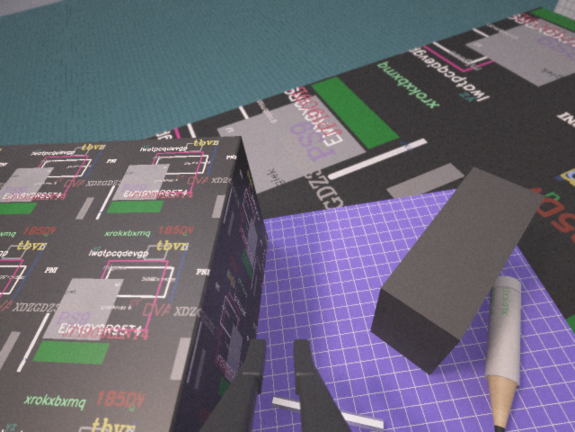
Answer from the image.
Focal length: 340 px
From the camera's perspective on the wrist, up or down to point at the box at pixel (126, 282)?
up
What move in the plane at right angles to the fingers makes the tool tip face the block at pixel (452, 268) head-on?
right 8.2 cm, up 2.6 cm
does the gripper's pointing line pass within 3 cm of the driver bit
no
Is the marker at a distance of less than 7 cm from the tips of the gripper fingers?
no
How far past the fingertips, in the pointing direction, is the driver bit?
3.7 cm
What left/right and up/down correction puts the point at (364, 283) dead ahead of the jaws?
right 5.5 cm, up 0.2 cm
